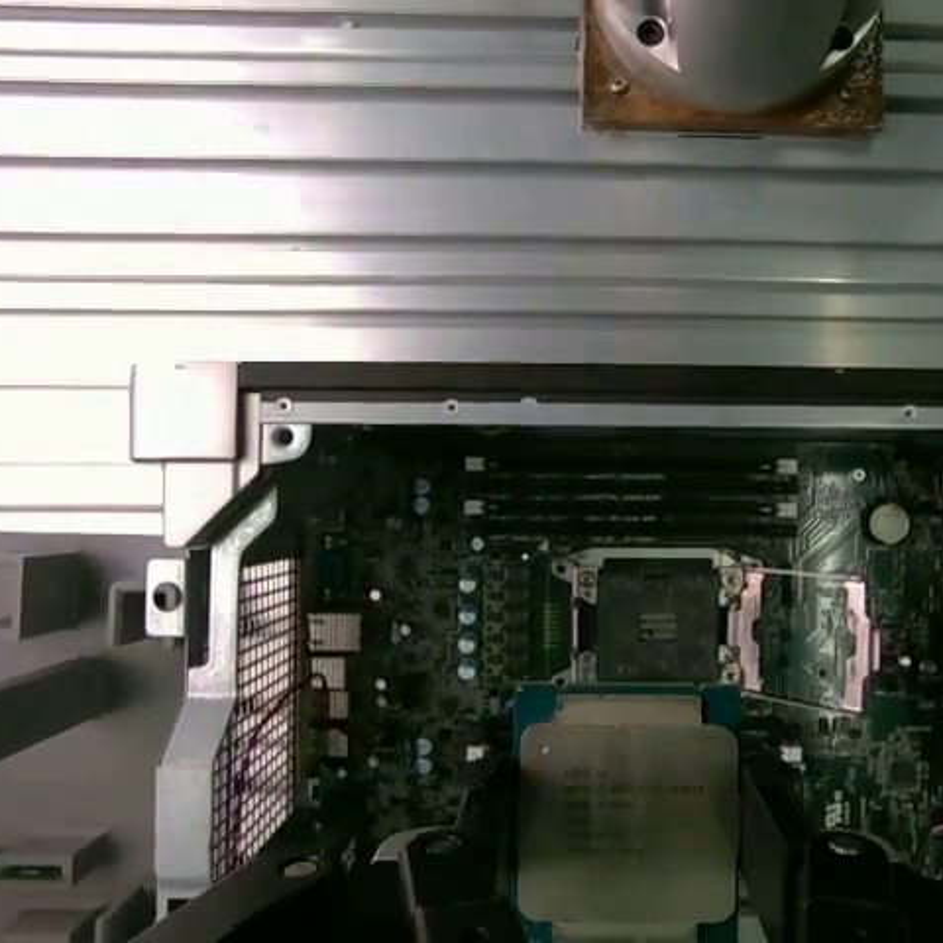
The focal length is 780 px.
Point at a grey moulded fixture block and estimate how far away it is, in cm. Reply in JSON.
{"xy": [22, 598], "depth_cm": 35.1}
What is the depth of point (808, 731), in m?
0.382
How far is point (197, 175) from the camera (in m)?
0.405
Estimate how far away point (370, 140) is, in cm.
40.8
